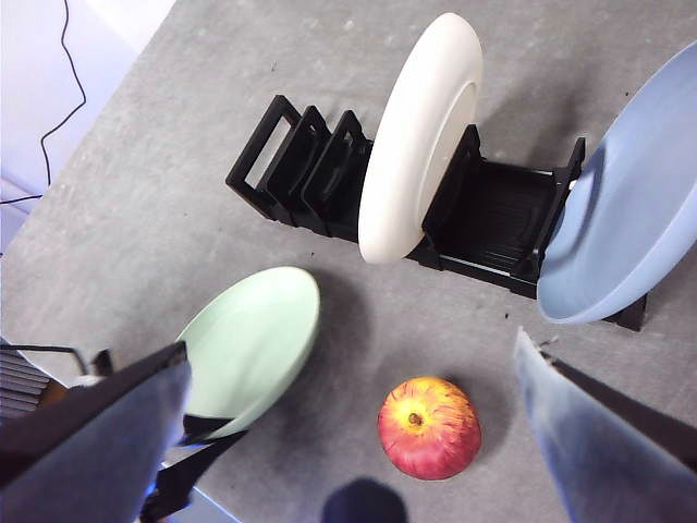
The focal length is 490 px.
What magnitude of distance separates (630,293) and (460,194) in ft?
0.702

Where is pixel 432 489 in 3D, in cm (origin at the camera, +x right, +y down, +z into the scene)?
(1.1, 3.4, 7.3)

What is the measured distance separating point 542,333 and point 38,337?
63.1cm

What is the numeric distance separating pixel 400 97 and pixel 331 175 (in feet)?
0.694

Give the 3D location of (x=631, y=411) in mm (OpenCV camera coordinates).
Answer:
(45, 25, 81)

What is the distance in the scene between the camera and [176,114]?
0.743 m

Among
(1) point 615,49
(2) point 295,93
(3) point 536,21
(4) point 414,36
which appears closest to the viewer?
(1) point 615,49

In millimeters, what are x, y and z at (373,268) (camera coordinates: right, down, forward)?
(16, 9, 489)

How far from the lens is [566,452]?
95mm

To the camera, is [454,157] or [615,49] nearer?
[454,157]

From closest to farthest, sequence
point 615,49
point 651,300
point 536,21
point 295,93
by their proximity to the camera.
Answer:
point 651,300 → point 615,49 → point 536,21 → point 295,93

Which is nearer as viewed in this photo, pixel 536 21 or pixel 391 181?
pixel 391 181

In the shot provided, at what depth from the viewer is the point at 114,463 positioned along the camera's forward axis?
0.181 feet

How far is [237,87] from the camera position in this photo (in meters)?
0.710

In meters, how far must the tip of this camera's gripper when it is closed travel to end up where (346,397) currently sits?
0.325

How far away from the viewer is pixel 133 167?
732mm

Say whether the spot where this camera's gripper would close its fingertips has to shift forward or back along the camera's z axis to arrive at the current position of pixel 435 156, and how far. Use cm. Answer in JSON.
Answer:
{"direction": "forward", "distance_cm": 21.3}

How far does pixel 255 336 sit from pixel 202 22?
602mm

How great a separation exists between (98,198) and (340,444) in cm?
54.1

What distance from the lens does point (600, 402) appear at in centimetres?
8.4

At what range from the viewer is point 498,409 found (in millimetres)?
389

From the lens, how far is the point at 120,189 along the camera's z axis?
722mm

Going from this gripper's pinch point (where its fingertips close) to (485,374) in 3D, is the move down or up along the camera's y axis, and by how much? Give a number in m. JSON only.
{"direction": "down", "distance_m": 0.068}

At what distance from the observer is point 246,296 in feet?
1.694

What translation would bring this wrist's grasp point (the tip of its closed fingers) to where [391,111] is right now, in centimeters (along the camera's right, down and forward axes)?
(2.1, -11.7, 16.9)

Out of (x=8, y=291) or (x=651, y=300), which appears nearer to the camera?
(x=651, y=300)

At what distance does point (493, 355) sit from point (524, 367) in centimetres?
30.8
